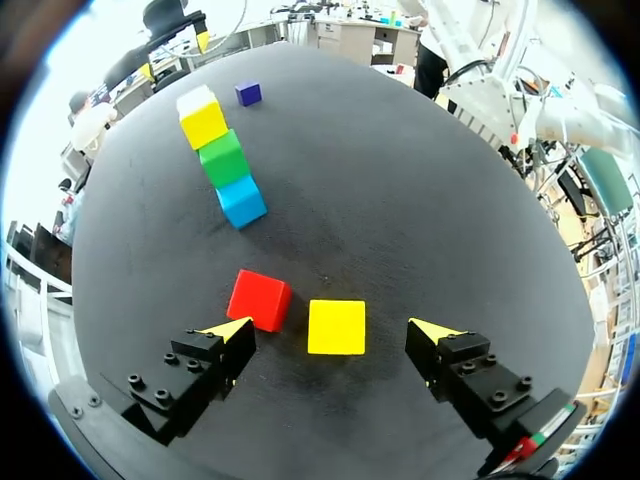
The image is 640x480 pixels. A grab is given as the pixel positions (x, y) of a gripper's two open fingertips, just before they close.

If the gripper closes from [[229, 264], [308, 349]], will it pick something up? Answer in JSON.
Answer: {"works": false, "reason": "blocked"}

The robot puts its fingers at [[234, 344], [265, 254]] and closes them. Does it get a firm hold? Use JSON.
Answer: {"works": true}

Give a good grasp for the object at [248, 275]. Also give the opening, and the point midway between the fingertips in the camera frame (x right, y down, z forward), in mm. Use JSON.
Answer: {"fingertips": [[251, 343], [276, 266]], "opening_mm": 58, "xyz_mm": [-45, 41, 135]}

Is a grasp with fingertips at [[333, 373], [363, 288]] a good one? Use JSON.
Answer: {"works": true}

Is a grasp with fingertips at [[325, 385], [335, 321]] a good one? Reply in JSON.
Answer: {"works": false, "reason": "finger_hits_object"}

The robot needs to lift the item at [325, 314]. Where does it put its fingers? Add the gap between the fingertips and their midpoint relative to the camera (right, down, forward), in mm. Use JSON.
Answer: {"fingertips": [[295, 327], [375, 328]], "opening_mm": 53, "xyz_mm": [4, 55, 130]}

